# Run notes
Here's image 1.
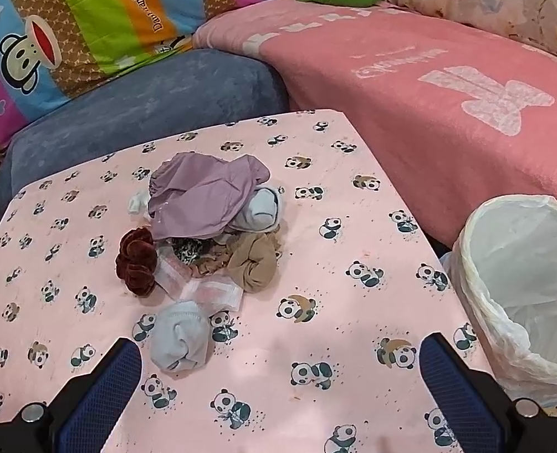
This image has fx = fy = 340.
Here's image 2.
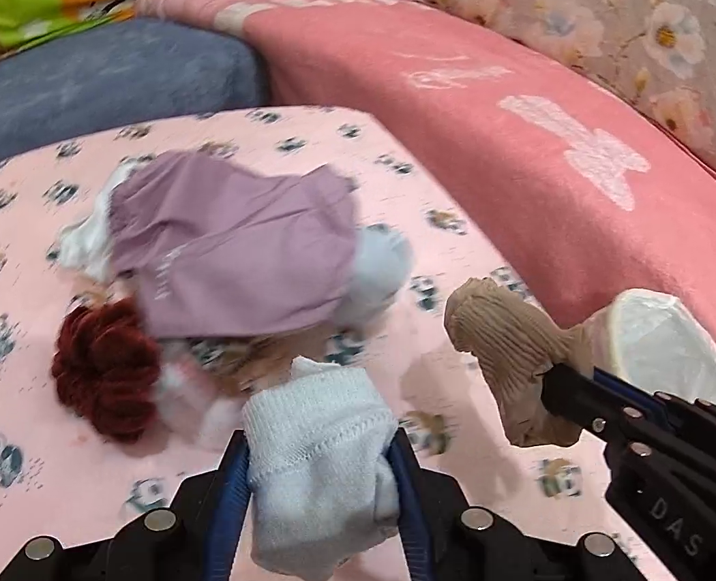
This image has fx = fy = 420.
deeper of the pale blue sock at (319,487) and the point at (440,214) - The point at (440,214)
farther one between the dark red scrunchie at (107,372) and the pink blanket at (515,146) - The pink blanket
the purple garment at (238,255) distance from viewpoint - 0.17 metres
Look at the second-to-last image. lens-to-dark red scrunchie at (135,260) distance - 0.32 metres
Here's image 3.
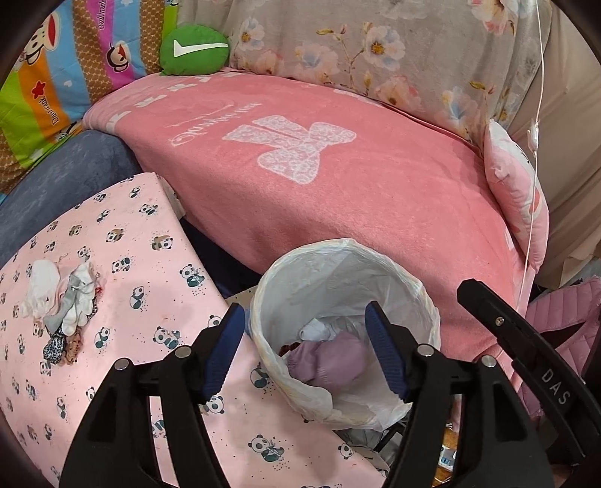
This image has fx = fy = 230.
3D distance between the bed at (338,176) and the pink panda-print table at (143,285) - 0.35 metres
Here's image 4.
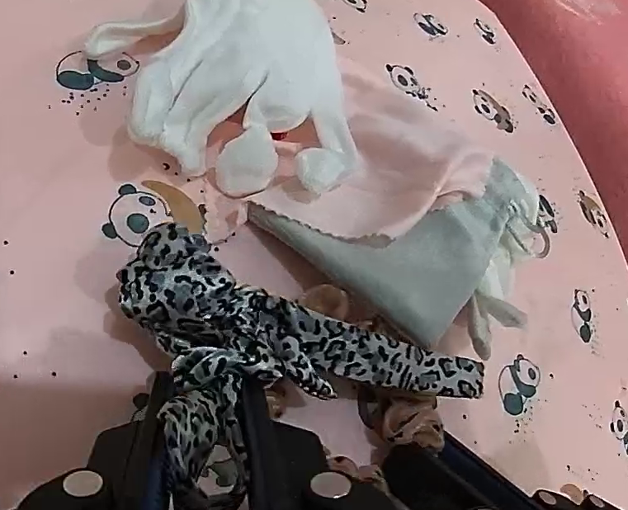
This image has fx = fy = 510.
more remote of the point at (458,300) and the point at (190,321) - The point at (458,300)
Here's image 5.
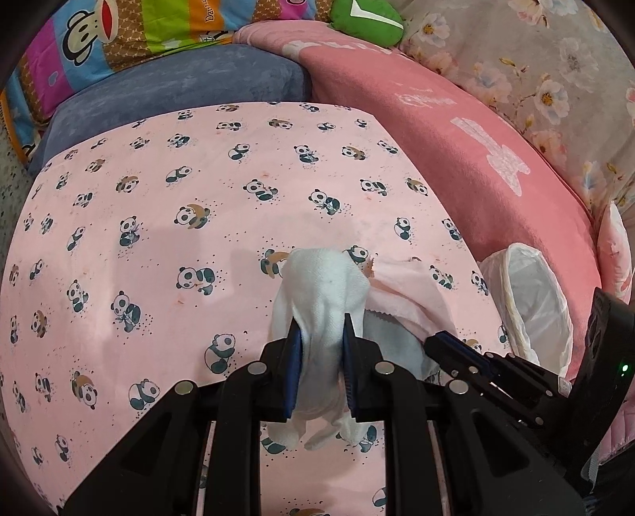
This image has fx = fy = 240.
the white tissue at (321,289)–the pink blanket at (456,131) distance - 0.46 metres
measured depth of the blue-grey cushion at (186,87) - 0.36 metres
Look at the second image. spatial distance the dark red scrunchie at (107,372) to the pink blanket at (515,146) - 0.45 metres
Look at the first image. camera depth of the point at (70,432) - 0.06 metres
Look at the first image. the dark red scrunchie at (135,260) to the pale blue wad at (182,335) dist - 0.10 metres
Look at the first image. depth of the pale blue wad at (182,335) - 0.27 metres
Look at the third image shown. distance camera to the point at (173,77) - 0.69 metres
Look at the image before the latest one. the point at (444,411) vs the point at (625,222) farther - The point at (625,222)
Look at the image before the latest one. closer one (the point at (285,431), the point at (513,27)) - The point at (285,431)
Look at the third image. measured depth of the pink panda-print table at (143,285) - 0.25 metres
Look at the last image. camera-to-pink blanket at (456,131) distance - 0.38 metres
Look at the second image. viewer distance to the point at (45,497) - 0.15 metres
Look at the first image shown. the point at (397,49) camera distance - 0.68 metres
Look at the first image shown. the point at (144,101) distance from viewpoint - 0.75 metres
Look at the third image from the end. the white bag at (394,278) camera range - 0.33 metres
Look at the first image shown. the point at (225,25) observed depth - 0.94 metres
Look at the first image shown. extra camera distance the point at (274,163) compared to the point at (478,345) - 0.22 metres
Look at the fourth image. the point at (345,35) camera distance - 0.25 metres
